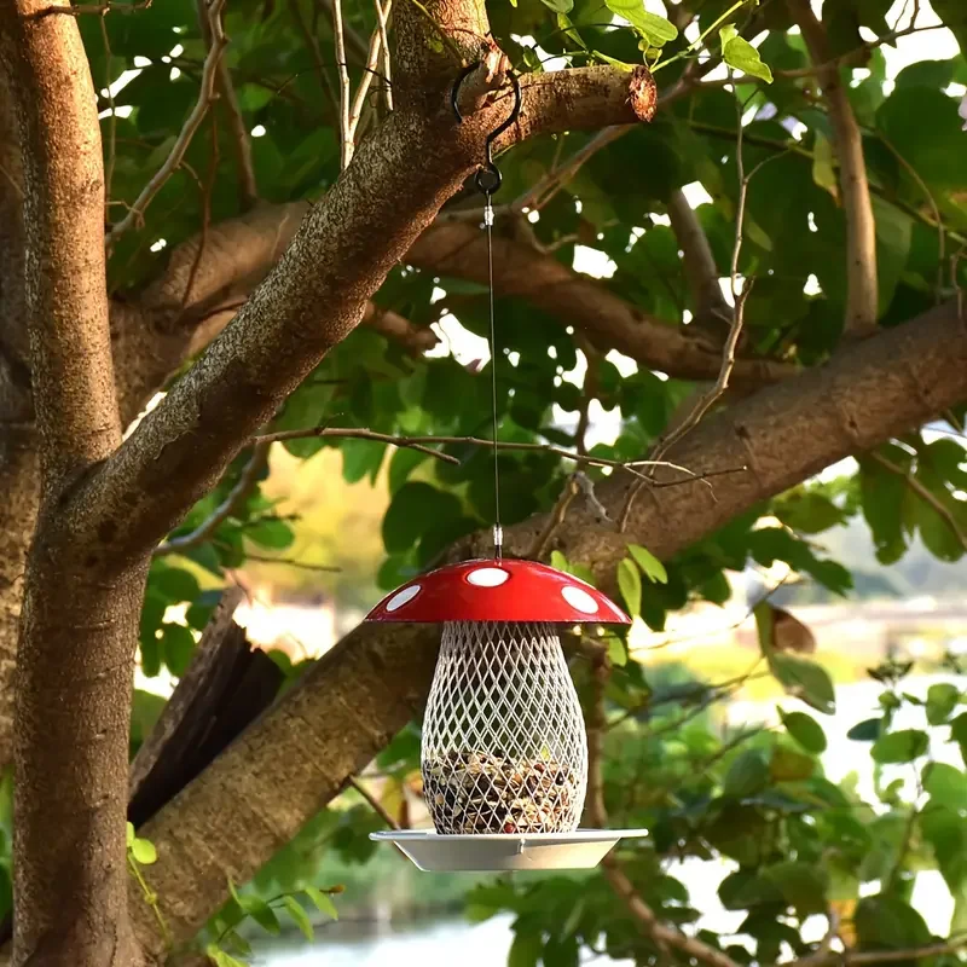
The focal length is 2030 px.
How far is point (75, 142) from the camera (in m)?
1.469
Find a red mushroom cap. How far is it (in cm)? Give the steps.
Position in the image: (497, 596)
Endpoints: (386, 596), (630, 620)
Span in pixels = √((630 - 386)² + (620 - 596)²) = 245 px
Actual span ≈ 18.3 cm
Distance = focal length × actual span / span in pixels = 2030 × 18.3 / 245 = 151.6 cm
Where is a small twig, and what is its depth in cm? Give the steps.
Position in the image: (480, 441)
Endpoints: (252, 438), (741, 470)
Span in pixels = √((741 - 252)² + (470 - 438)²) = 490 px
Actual span ≈ 37.1 cm
Distance = focal length × actual span / span in pixels = 2030 × 37.1 / 490 = 153.7 cm
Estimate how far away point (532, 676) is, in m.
1.686
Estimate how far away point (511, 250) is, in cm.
218.4
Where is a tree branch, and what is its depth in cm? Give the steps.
Position in the image: (293, 314)
Endpoints: (94, 551), (563, 73)
Span in pixels = √((563 - 94)² + (551 - 73)²) = 670 px
Actual span ≈ 45.7 cm
Distance = focal length × actual span / span in pixels = 2030 × 45.7 / 670 = 138.5 cm
